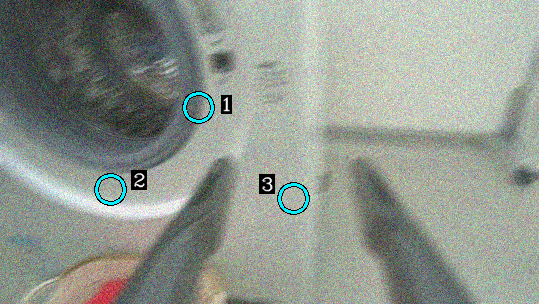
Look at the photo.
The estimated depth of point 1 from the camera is 35 centimeters.
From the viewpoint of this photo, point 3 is 37 centimeters away.
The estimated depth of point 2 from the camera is 45 centimeters.
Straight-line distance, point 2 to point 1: 21 centimeters.
